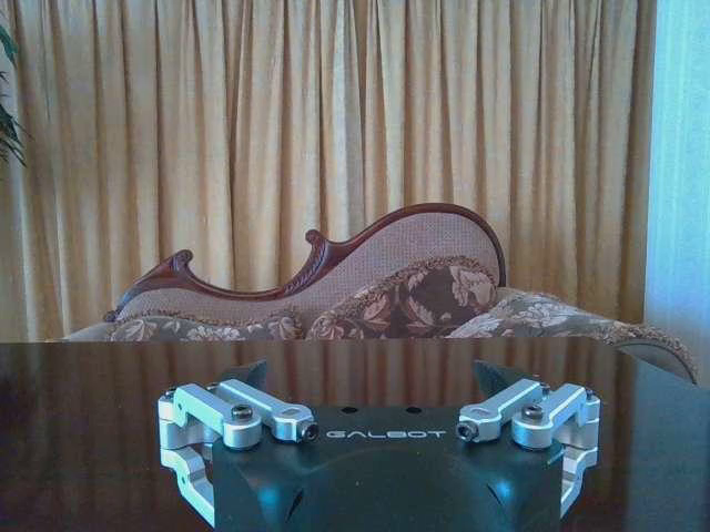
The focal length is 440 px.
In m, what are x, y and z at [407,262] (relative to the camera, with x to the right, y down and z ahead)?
(0.233, -0.026, 1.762)

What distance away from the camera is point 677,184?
1.807 metres

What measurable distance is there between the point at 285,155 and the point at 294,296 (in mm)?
899

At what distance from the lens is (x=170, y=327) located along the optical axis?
160.2 cm

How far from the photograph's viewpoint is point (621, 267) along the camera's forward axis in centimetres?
243.0

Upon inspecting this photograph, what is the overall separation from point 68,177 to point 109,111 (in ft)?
1.391

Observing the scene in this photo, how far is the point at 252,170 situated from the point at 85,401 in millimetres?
2061

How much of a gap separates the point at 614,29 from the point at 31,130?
3.189 meters

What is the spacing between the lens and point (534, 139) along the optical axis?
2.381 metres

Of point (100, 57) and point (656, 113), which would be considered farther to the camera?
point (100, 57)

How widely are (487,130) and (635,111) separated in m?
0.812

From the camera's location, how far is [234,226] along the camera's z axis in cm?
237.0

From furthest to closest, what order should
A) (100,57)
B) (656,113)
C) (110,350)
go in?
1. (100,57)
2. (656,113)
3. (110,350)

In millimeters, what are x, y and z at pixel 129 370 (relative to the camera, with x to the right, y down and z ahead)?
(-271, 126, 529)

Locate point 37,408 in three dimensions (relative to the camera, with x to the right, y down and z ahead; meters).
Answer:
(-0.312, 0.140, 0.428)

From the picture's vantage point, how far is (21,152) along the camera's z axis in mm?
2289

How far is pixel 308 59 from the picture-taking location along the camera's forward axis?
229.2cm

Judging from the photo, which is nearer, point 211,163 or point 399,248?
point 399,248

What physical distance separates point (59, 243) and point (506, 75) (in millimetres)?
2578

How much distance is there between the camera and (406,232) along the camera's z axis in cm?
181.8

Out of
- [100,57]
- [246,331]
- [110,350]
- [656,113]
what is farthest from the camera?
[100,57]

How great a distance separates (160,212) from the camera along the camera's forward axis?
236.0cm
